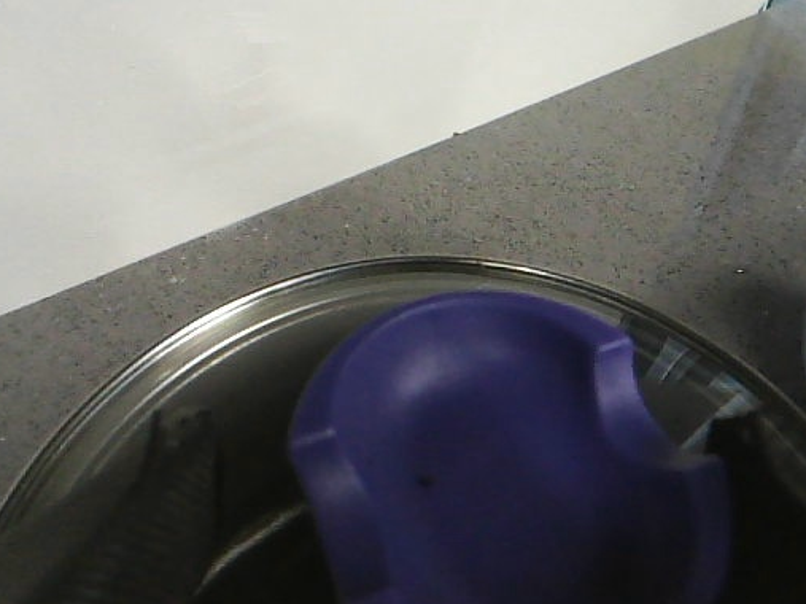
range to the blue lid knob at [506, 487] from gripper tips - 0.7 cm.
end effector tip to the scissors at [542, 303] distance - Scissors not visible.
